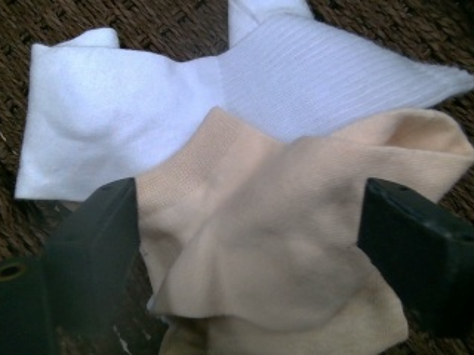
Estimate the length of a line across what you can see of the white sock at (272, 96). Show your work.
True size ~ 19.6 cm
Edge pixels: (27, 126), (465, 73)
Size in the image = sqrt((465 - 27)**2 + (126 - 73)**2) = 441 px
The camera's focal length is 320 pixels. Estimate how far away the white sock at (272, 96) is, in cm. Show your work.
Depth = focal length * true size / size in the image = 320 * 19.6 / 441 = 14.2 cm
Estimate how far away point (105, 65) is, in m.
0.157
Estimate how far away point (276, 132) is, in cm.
14.0
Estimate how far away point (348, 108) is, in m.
0.132
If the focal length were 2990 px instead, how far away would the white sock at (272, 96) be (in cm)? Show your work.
Depth = focal length * true size / size in the image = 2990 * 19.6 / 441 = 132.9 cm
